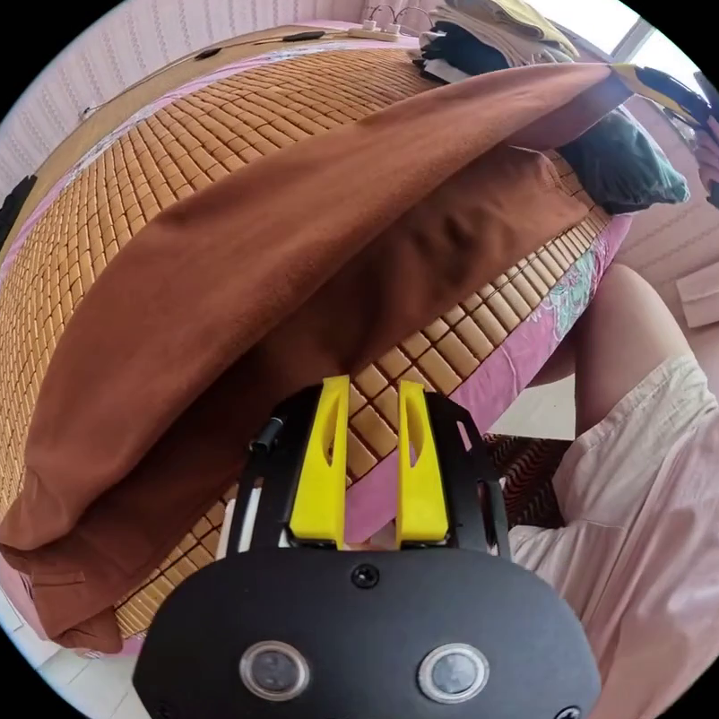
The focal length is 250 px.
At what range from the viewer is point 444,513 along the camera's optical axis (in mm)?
61

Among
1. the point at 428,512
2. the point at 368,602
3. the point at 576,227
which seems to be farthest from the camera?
the point at 576,227

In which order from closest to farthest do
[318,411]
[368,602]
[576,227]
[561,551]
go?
[368,602] < [318,411] < [561,551] < [576,227]

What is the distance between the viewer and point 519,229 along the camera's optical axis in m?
0.247

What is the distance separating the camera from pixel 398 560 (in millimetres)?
45

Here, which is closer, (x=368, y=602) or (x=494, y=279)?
(x=368, y=602)

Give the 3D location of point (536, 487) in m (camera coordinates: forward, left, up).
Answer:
(0.342, -0.315, -0.224)

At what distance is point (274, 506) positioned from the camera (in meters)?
0.063

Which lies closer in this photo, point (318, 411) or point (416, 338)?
point (318, 411)

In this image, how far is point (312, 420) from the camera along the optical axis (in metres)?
0.094

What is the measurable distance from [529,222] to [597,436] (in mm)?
292

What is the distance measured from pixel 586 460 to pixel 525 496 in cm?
17.6

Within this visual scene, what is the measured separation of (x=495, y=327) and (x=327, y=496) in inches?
9.14

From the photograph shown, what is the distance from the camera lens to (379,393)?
0.673 feet

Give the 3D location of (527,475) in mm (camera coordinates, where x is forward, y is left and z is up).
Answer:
(385, -324, -220)

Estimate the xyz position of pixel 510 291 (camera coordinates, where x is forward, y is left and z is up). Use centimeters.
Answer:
(24.2, -16.4, 7.7)

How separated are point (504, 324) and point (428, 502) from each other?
22.7cm

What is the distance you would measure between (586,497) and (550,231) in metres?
0.348

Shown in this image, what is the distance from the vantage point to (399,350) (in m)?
0.217

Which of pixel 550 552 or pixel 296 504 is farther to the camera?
pixel 550 552

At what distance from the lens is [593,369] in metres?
0.287

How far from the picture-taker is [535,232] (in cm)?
25.5

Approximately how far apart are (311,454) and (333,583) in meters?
0.044
